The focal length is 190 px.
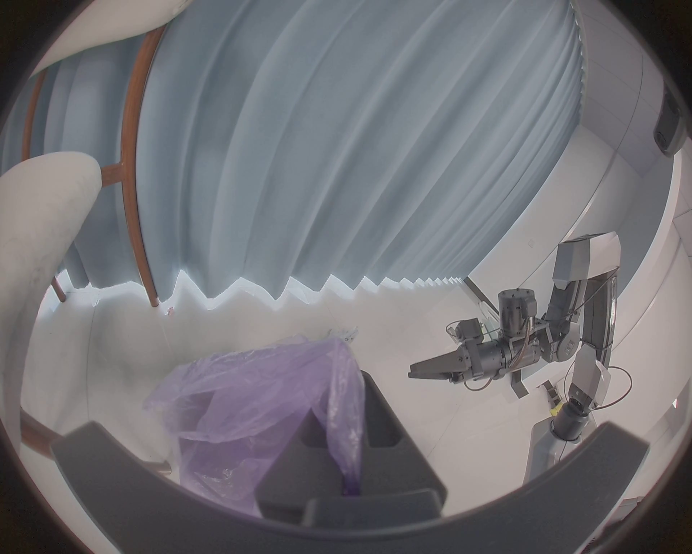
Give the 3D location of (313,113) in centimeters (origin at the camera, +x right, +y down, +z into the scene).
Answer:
(-6.8, -35.1, 31.5)

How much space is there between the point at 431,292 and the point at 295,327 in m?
1.171

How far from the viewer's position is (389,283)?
3.785ft

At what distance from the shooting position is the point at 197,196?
1.087 feet

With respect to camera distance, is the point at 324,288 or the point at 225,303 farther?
the point at 324,288

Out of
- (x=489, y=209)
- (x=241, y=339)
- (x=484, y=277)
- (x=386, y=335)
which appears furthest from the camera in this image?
(x=484, y=277)

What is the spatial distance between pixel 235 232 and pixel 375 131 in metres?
0.452

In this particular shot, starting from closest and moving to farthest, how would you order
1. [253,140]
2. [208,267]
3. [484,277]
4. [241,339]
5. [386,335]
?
1. [253,140]
2. [208,267]
3. [241,339]
4. [386,335]
5. [484,277]

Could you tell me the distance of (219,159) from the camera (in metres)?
0.273

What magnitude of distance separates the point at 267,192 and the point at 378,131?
0.331m

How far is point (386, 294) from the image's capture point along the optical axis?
105.1 cm

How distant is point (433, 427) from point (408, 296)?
2.511 feet

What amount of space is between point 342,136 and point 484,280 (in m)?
2.466

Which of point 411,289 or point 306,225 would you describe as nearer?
point 306,225

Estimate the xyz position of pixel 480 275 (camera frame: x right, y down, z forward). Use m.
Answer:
(1.719, -0.025, 2.060)

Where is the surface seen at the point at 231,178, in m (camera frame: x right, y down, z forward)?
(-0.222, -0.193, 0.304)

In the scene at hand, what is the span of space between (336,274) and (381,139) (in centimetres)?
57.2

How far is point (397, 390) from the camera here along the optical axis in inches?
23.92

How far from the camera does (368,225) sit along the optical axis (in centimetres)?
70.2

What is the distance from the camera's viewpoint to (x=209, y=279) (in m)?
0.436

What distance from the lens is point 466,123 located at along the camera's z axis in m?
0.443

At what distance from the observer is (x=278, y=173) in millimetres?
401

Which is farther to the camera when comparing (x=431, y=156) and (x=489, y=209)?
(x=489, y=209)
